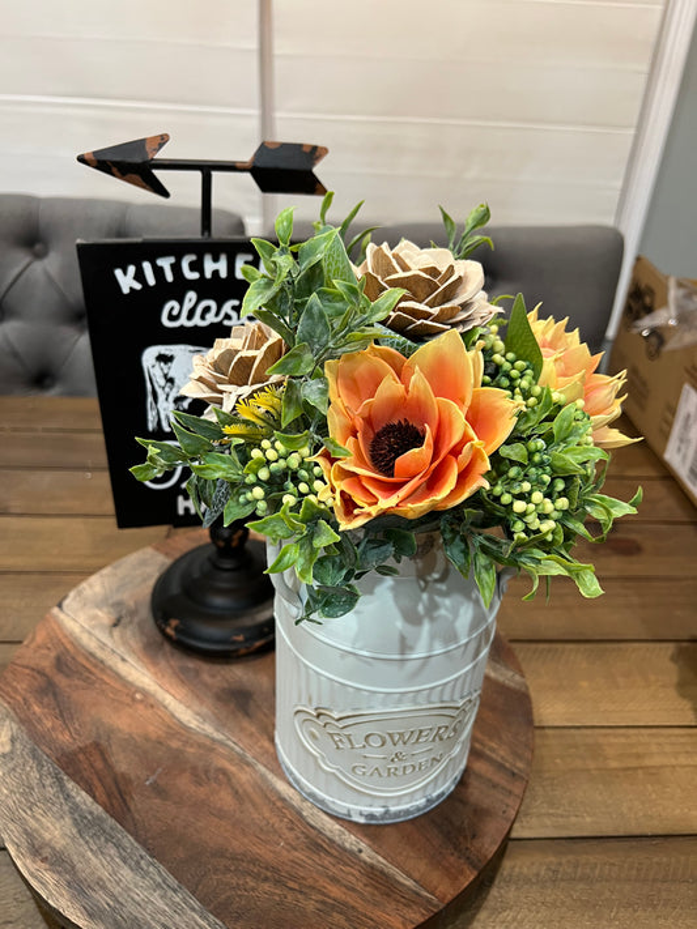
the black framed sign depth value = 33.6 in
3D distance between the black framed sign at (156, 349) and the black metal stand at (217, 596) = 8.9 in
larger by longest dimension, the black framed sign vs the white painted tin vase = the black framed sign
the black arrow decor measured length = 7.6 in
